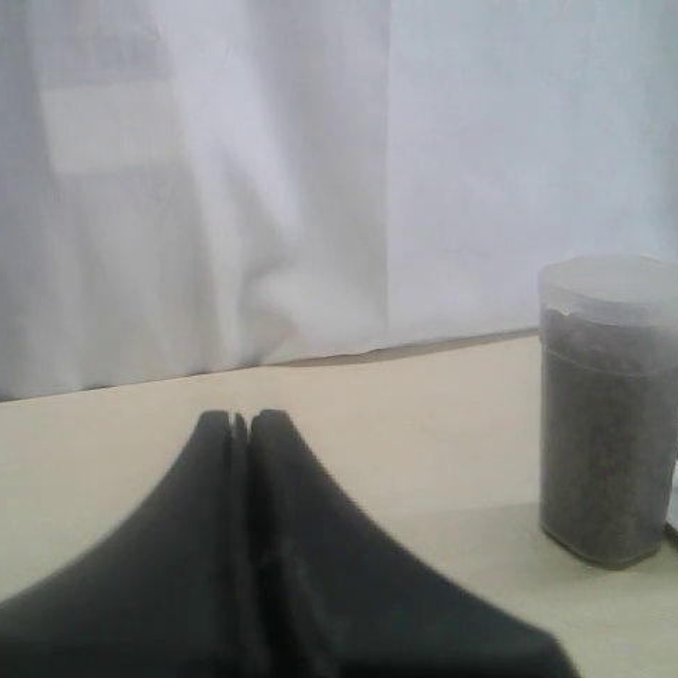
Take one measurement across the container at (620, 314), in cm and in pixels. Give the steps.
Real size ≈ 19.0 cm
Opposite edges: (622, 256), (622, 565)
Size in the image = 565 - 256 = 309 px
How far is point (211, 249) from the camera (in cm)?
67.9
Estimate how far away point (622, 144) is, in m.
0.707
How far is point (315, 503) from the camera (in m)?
0.085
